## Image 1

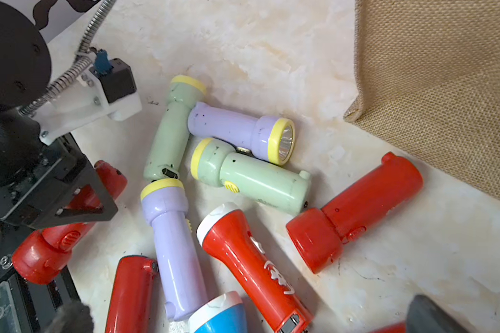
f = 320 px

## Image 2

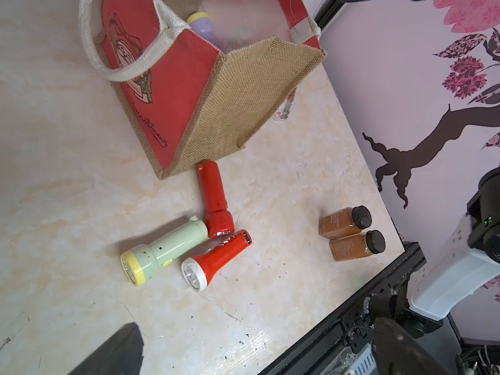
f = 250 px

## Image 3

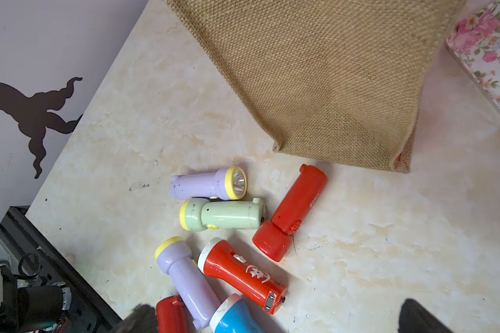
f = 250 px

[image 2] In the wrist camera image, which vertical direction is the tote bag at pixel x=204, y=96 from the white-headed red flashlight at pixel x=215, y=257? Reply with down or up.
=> up
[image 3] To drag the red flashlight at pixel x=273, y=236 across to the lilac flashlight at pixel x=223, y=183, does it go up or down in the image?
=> up
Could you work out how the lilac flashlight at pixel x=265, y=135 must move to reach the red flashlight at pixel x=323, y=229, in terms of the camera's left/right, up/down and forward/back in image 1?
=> right 4.4 cm, down 7.2 cm, back 5.5 cm
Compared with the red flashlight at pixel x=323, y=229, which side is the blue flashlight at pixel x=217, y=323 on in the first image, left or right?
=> left
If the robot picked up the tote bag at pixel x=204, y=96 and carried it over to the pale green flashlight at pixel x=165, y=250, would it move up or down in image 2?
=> down
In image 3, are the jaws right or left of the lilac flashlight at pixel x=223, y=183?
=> right
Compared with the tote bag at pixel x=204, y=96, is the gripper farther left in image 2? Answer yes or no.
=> no
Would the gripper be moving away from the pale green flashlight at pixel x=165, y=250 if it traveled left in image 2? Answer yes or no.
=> no
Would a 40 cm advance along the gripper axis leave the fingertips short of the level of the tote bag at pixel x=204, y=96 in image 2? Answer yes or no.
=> no
